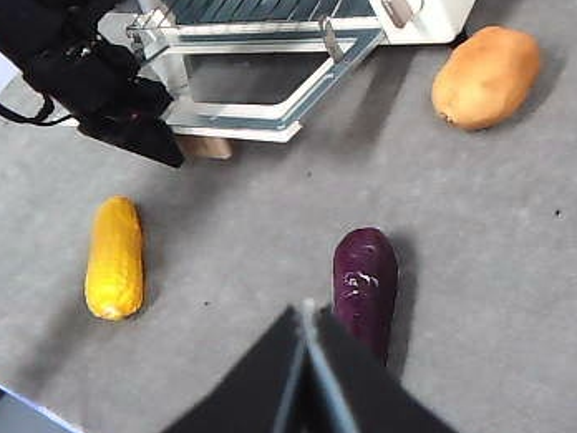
(1) How far must I translate sideways so my jaws align with the potato at column 486, row 77? Use centimetres. Just the number. Count right as positive.
Solution: 12.5
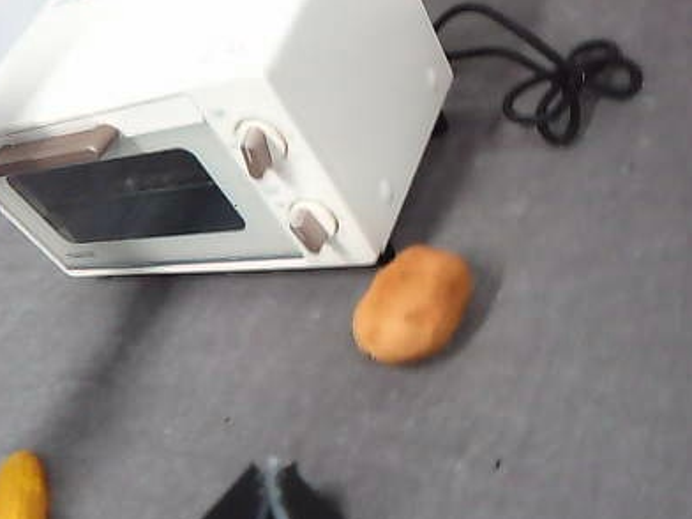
(2) How far must I translate sideways so my jaws align with the potato at column 413, row 304? Use centimetres. Just the number. Count right as positive.
Solution: 8.8
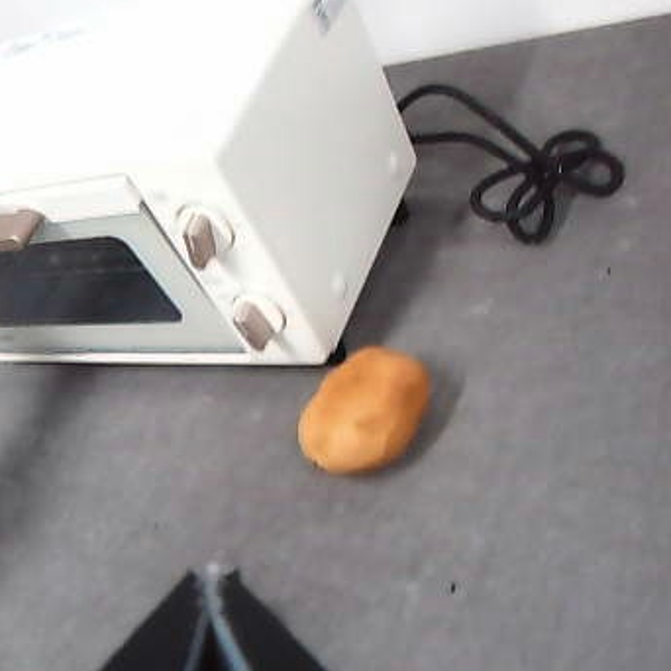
(3) How far must I translate sideways so my jaws align with the potato at column 356, row 424? Use centimetres. Just the number. Positive means right.
Solution: 8.1
